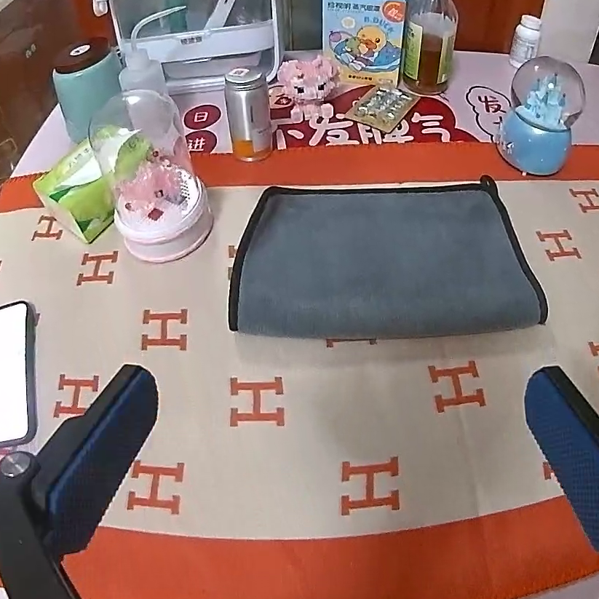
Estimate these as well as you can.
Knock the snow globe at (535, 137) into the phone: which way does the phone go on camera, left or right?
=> left
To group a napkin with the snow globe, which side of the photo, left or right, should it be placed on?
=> right
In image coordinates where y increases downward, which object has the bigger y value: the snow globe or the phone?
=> the phone
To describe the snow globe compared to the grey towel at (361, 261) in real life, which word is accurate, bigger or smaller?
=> smaller
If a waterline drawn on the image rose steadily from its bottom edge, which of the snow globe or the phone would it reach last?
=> the snow globe
